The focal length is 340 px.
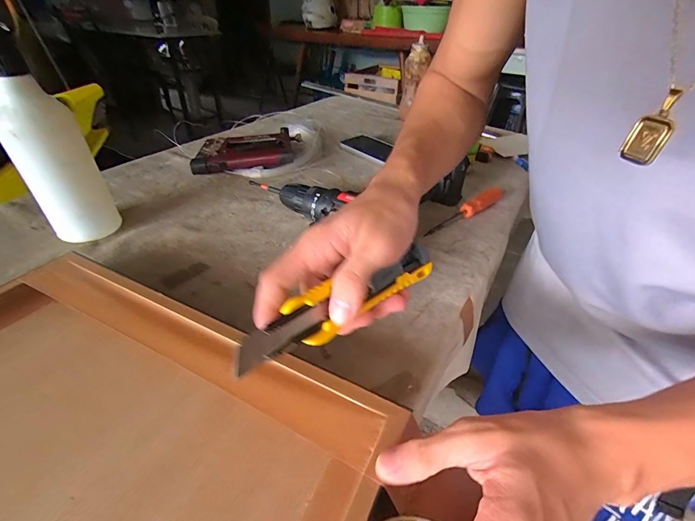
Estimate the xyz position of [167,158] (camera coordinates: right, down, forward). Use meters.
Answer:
(-0.322, -0.182, 0.608)

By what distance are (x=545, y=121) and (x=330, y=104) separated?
78.8 centimetres

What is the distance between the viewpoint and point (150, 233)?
42.8 centimetres

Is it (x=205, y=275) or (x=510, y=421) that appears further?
(x=205, y=275)

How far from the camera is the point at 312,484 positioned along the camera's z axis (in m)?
0.208

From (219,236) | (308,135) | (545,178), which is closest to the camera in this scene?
(545,178)

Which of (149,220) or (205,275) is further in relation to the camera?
(149,220)

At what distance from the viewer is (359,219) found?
0.212 metres

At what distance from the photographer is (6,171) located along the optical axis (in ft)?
2.418

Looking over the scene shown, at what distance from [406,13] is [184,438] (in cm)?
284.4

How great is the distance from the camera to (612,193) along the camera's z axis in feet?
0.709

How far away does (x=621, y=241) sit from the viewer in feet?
0.741

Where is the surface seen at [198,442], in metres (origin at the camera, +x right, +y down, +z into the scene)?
(-0.098, 0.119, 0.224)

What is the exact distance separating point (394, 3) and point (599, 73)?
2737 mm

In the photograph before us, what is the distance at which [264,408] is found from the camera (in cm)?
23.4

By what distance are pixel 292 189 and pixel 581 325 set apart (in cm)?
38.3

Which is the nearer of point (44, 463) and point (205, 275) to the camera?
point (44, 463)

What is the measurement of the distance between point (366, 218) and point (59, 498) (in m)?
0.243

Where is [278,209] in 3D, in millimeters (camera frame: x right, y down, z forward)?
(-98, -72, 481)

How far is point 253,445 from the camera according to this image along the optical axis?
0.224 meters

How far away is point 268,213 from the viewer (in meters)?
0.473

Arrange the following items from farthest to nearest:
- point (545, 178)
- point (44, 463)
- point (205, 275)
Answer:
1. point (205, 275)
2. point (545, 178)
3. point (44, 463)

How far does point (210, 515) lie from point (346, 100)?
96.6 centimetres
